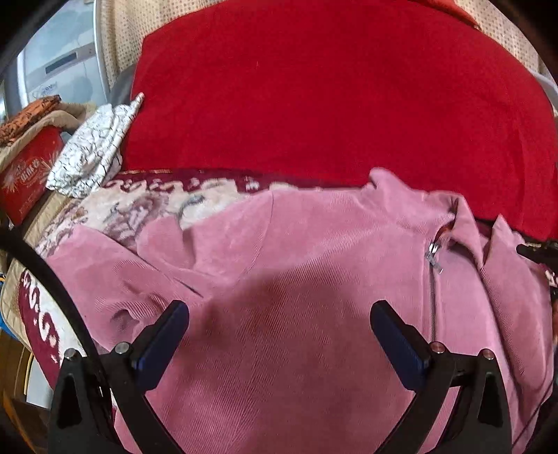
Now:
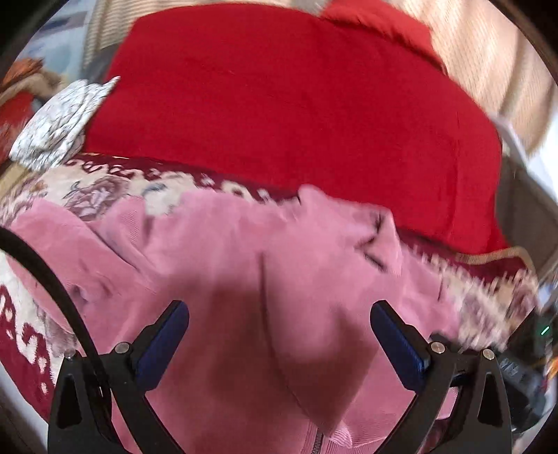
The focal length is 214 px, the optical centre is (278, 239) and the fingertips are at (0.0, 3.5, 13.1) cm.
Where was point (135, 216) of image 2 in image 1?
[167, 237]
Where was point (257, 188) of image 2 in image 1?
[310, 184]
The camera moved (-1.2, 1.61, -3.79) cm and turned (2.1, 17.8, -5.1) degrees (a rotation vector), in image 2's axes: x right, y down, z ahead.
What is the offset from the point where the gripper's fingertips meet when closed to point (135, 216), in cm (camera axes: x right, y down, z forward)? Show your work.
In image 1: (167, 237)
Lens distortion: too large to triangulate
Depth ≈ 17.1 cm
Right of the camera ≈ -13.8 cm
Down from the camera ≈ -2.2 cm
From the fingertips = (right, down, depth) − fingertips = (-13.8, -2.2, 17.1) − (0.0, 3.5, 13.1) = (-13.8, -5.7, 4.0) cm
Is that point where the fingertips would close? no
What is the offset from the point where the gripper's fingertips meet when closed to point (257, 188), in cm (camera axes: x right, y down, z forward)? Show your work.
In image 1: (310, 184)
Lens distortion: too large to triangulate
Depth ≈ 35.9 cm
Right of the camera ≈ -3.5 cm
Down from the camera ≈ -8.8 cm
From the fingertips = (right, down, depth) − fingertips = (-3.5, -8.8, 35.9) − (0.0, 3.5, 13.1) = (-3.5, -12.3, 22.8) cm
Is that point where the fingertips would close? no
